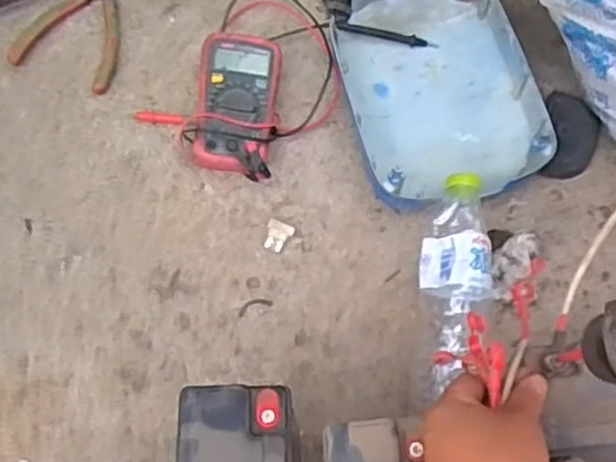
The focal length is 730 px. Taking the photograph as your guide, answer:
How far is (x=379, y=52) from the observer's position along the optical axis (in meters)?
0.77

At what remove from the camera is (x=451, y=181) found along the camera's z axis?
0.66 metres

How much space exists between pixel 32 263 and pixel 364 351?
32.3 centimetres

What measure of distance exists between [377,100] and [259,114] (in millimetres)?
126

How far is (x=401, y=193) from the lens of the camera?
2.233 feet

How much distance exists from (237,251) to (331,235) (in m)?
0.09

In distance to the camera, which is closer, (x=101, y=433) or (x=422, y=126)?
(x=101, y=433)

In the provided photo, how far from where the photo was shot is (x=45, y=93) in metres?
0.76

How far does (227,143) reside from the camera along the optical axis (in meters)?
0.70

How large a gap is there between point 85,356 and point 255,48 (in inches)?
13.20

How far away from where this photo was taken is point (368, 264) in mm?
707

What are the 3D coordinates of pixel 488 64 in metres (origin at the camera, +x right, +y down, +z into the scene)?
(0.189, -0.174, 0.761)

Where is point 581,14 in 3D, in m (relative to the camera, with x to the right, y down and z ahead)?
(0.245, -0.194, 0.648)

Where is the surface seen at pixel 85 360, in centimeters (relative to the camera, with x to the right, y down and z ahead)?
(-20.0, 11.7, 67.0)

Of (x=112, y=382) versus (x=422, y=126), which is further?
(x=422, y=126)

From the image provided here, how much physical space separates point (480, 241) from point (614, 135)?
0.21m

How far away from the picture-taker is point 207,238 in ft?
2.33

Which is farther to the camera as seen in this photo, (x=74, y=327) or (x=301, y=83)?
(x=301, y=83)

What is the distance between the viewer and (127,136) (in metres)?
0.75

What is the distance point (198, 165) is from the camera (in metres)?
0.73

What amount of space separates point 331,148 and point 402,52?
133 millimetres
